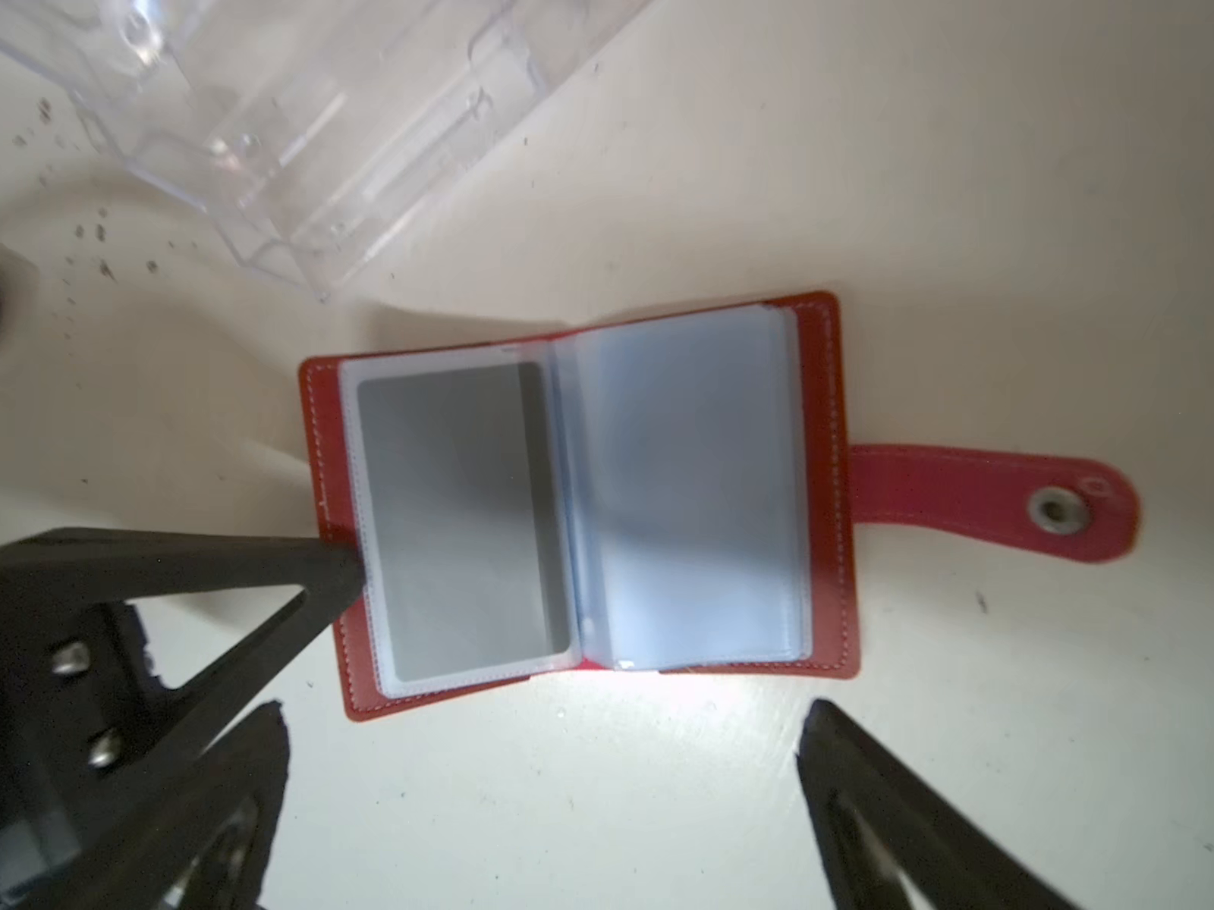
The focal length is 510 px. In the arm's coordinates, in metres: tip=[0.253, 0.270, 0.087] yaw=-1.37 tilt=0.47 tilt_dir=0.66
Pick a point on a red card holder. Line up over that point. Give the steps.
Red card holder: at (891, 491)
Spot straight below the gripper: (585, 608)
Error right in the image: about 0.085 m
Error up in the image: about 0.038 m
Image right, in the arm's axes = (cos(yaw), sin(yaw)) = (cos(-1.37), sin(-1.37)) = (0.199, -0.980)
Image up, in the arm's axes = (-sin(yaw), cos(yaw)) = (0.980, 0.199)
Move = error right * image right + error up * image up = 0.085 * (0.199, -0.980) + 0.038 * (0.980, 0.199) = (0.054, -0.076) m
Goal = tip + move = (0.253, 0.270) + (0.054, -0.076) = (0.307, 0.194) m
Distance to move = sqrt(0.054^2 + (-0.076)^2) = 0.093 m
Already lined up (within 0.02 m)? 0.093 >= 0.02, so no
